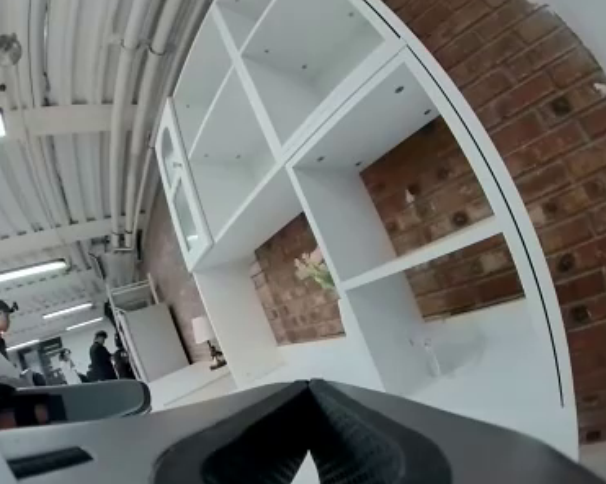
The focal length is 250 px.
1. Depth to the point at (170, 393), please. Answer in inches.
about 50.8 in
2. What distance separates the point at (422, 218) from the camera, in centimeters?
about 59.9 cm
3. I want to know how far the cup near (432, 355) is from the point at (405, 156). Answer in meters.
about 0.491 m
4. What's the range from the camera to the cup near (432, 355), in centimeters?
about 46.7 cm
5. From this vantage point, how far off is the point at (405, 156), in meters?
about 0.602 m
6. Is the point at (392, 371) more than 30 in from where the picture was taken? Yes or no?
no
